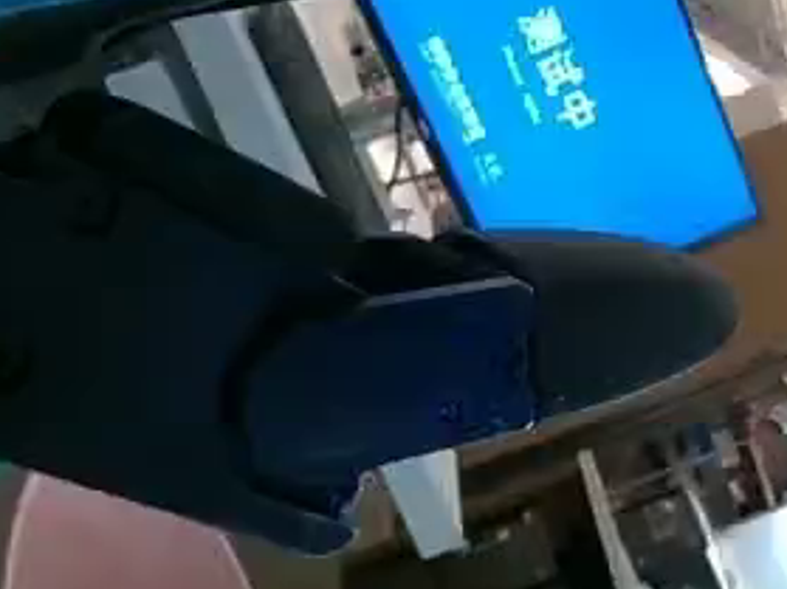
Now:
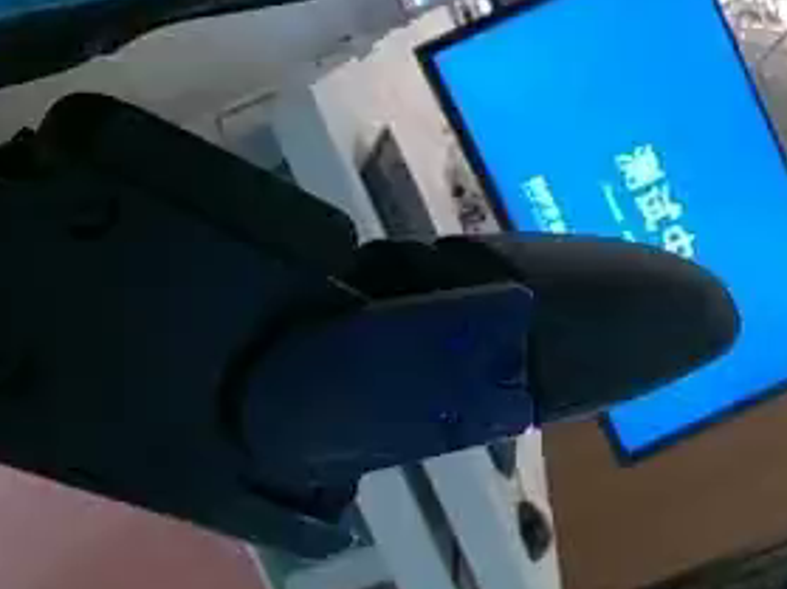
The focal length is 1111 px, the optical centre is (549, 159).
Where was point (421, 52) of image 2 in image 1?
out of view
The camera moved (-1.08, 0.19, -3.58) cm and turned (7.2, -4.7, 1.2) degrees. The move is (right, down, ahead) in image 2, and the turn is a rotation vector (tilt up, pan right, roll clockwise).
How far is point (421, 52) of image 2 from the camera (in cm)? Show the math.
Match in image 1: out of view, so can't triangulate
Depth by eye ≈ 129.0 cm
